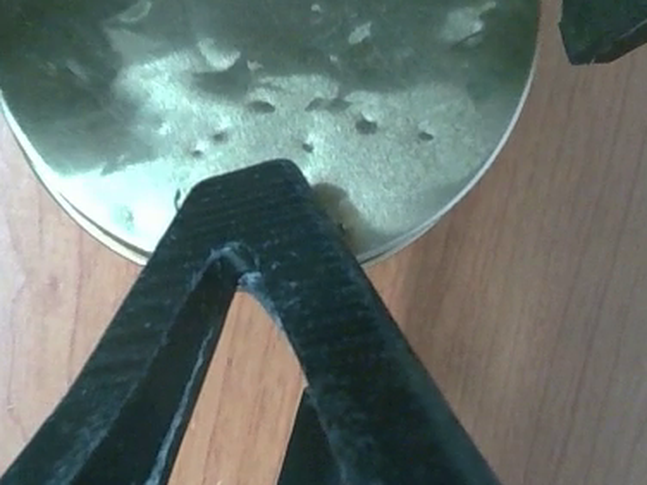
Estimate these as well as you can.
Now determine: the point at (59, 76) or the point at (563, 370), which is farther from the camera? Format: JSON {"estimate": "point at (563, 370)"}
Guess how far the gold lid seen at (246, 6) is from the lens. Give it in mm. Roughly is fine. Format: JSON {"estimate_mm": 97}
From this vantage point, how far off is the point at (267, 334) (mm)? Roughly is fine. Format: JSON {"estimate_mm": 173}
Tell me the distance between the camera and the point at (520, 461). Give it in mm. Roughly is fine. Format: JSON {"estimate_mm": 183}
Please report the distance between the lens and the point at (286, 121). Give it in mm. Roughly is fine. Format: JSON {"estimate_mm": 98}
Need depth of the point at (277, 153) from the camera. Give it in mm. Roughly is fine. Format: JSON {"estimate_mm": 97}
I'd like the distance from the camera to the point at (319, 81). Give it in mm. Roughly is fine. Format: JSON {"estimate_mm": 98}
